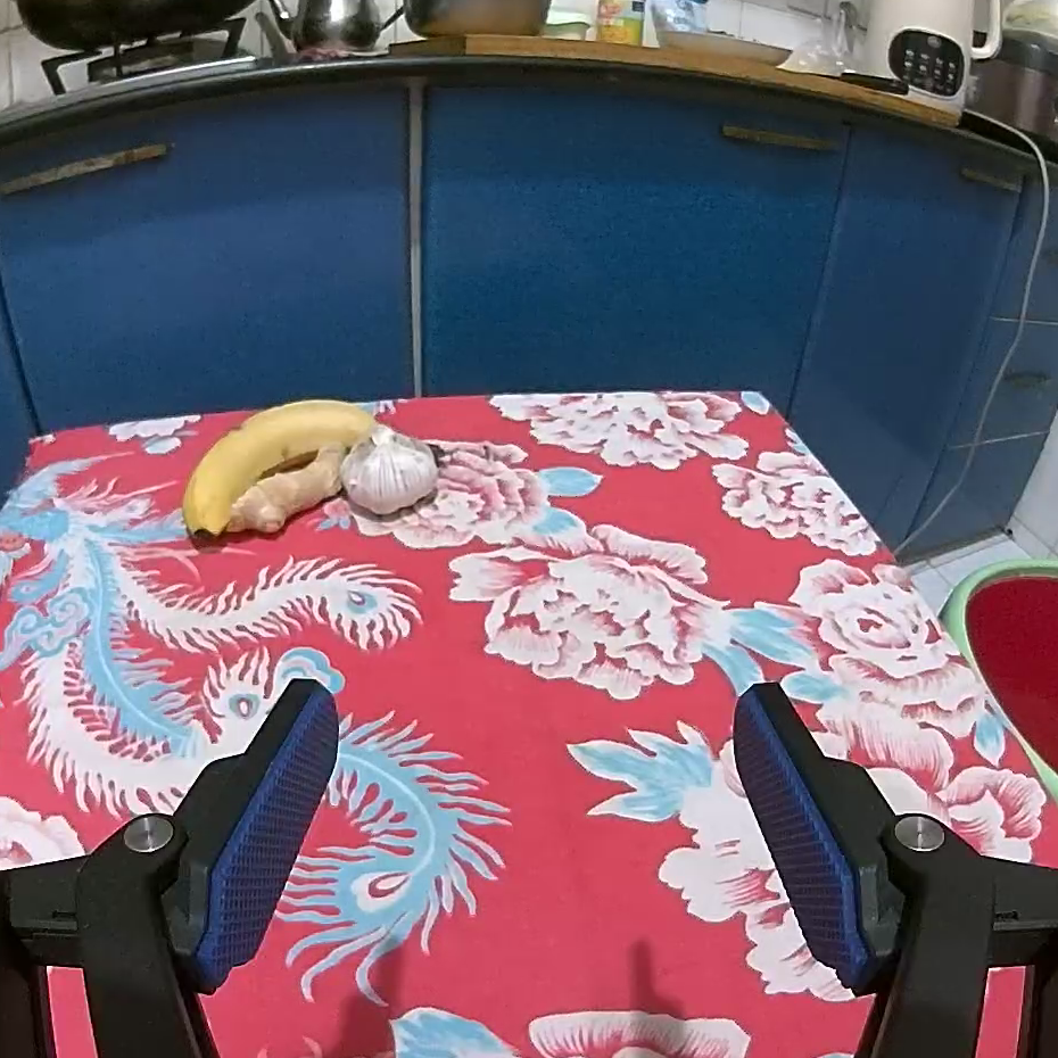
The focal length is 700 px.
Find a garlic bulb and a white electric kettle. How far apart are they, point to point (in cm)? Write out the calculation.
Garlic bulb: at (389, 471), depth ≈ 37.9 cm
White electric kettle: at (920, 24), depth ≈ 69.2 cm
Difference in the image plane ≈ 88.1 cm
Depth difference = 69.2 - 37.9 = 31.3 cm
Distance = √(difference in the image plane² + depth difference²) = √(88.1² + 31.3²) = 93.5 cm
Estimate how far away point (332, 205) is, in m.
0.535
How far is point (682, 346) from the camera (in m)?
0.739
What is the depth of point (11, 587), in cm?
31.8
